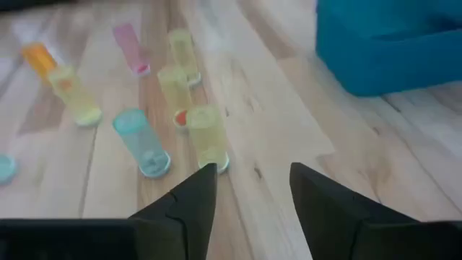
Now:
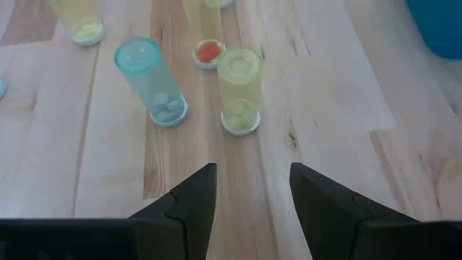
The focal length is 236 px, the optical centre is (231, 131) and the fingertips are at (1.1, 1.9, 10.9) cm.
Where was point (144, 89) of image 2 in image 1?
[134, 146]
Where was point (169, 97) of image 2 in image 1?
[155, 153]
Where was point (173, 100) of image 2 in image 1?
[159, 155]
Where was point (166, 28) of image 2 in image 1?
[150, 105]
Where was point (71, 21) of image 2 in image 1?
[75, 108]
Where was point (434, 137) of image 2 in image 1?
[366, 154]
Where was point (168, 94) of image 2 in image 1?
[154, 151]
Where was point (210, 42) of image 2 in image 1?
[184, 110]
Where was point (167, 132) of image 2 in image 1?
[155, 183]
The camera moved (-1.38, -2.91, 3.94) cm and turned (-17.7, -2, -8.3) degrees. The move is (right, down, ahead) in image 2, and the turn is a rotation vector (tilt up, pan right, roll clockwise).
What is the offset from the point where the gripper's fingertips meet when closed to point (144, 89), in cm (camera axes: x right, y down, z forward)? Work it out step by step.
In image 1: (134, 146)
Lens distortion: small
Corrected for the turn = (134, 146) rotated by (17.7, 2, 8.3) degrees = (144, 58)
Parallax in y = 58 - 89 = -31 px
Pixels from centre = 58 - 131 = -73 px
Depth = (focal length * move down - pixels from centre * move ahead) / parallax = (236 * (-2.91) - (-73) * 3.94) / (-31) = (-686.76 - (-287.62)) / (-31) = -399.14 / (-31) = 12.9 cm
Right of the camera = (x - centre x) * depth / focal length = (144 - 231) * 12.9 / 236 = -4.8 cm
Down from the camera = (y - centre y) * depth / focal length = (89 - 131) * 12.9 / 236 = -2.3 cm
Offset = (right, down, depth) - fingertips = (-4.8, -2.3, 12.9) - (1.1, 1.9, 10.9) = (-5.9, -4.2, 2.0) cm
Between the fingers? no
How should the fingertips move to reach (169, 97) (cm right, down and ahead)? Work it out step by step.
In image 1: (155, 153)
Lens distortion: small
Corrected for the turn = (155, 153) rotated by (17.7, 2, 8.3) degrees = (165, 69)
Parallax in y = 69 - 97 = -28 px
Pixels from centre = 69 - 131 = -62 px
Depth = (focal length * move down - pixels from centre * move ahead) / parallax = (236 * (-2.91) - (-62) * 3.94) / (-28) = (-686.76 - (-244.28)) / (-28) = -442.48 / (-28) = 15.8 cm
Right of the camera = (x - centre x) * depth / focal length = (169 - 231) * 15.8 / 236 = -4.2 cm
Down from the camera = (y - centre y) * depth / focal length = (97 - 131) * 15.8 / 236 = -2.3 cm
Offset = (right, down, depth) - fingertips = (-4.2, -2.3, 15.8) - (1.1, 1.9, 10.9) = (-5.3, -4.2, 4.9) cm
Between the fingers? no
